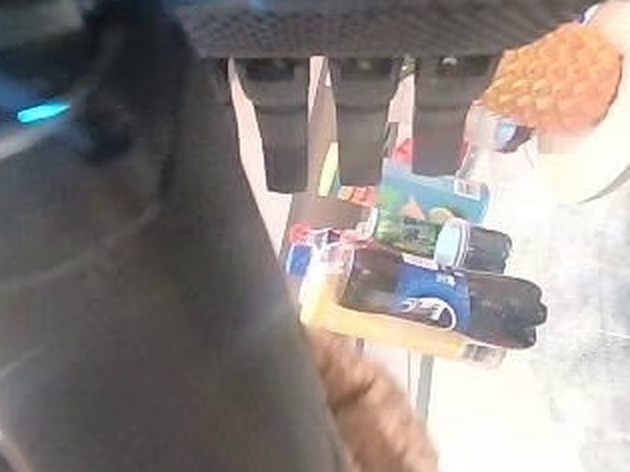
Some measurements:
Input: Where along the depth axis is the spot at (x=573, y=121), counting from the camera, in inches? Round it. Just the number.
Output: 19
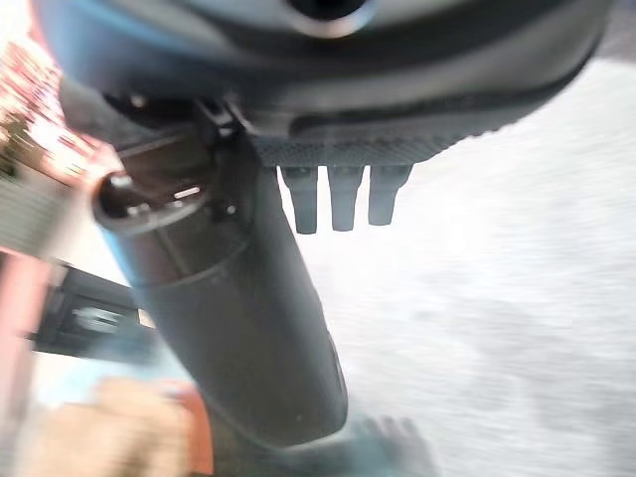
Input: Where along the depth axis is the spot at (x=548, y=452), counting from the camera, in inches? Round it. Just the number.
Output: 13
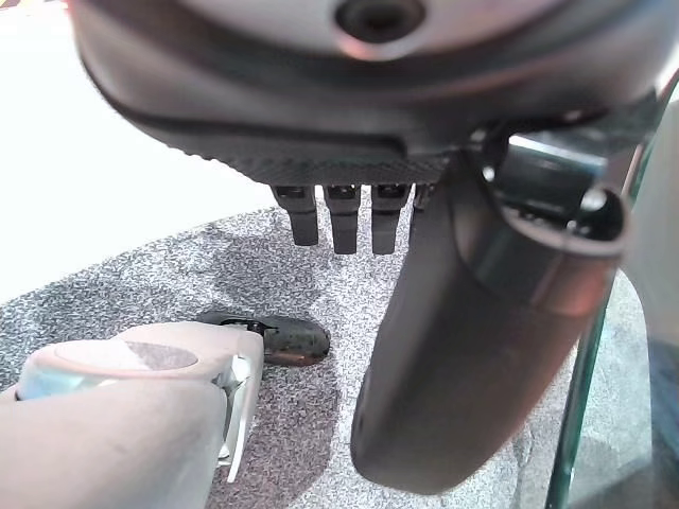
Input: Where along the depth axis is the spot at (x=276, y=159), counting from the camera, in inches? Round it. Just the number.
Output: 3
